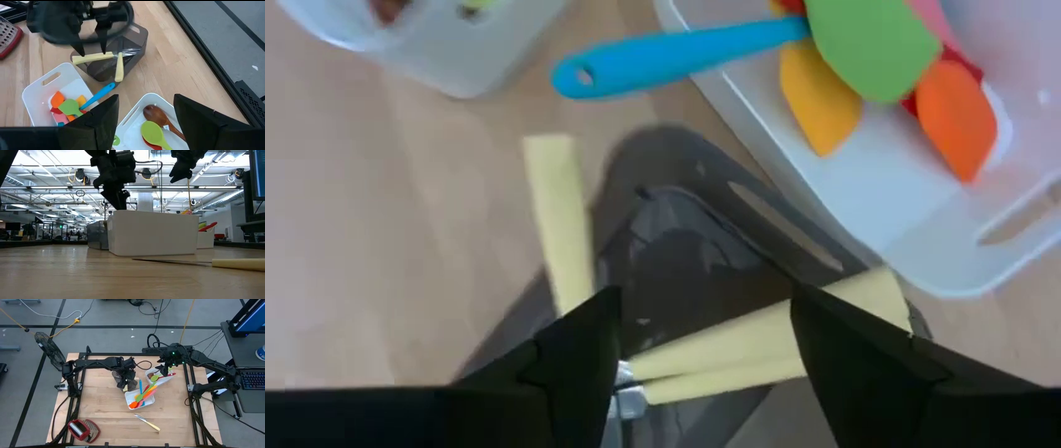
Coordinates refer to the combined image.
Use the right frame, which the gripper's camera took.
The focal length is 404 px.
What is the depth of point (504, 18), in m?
0.190
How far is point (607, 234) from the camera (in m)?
0.216
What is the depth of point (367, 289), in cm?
22.6
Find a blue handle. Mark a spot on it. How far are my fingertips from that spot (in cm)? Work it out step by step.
Where the fingertips would meet: at (703, 298), depth ≈ 11.0 cm
Blue handle: at (663, 56), depth ≈ 14.3 cm
Forward = object depth - fingertip depth = 14.3 - 11.0 = 3.3 cm
Right of the fingertips ≈ -1.1 cm
Down from the fingertips ≈ -8.0 cm
Straight-line distance = √(forward² + right² + down²) = √(3.3² + (-1.1)² + (-8.0)²) = 8.7 cm
